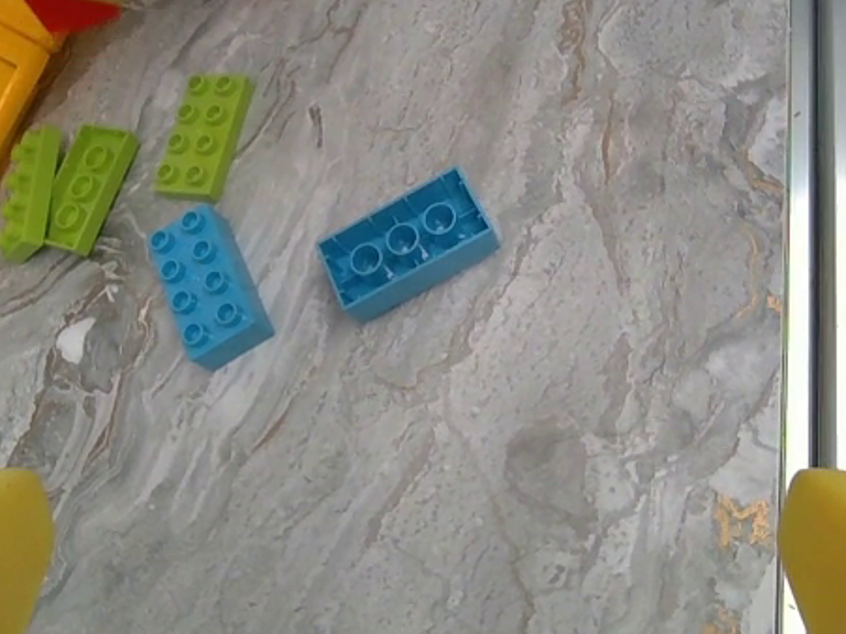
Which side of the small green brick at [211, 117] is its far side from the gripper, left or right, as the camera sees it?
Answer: left
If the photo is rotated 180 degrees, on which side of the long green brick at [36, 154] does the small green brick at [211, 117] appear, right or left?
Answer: left
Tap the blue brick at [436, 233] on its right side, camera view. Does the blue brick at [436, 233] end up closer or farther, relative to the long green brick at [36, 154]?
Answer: closer
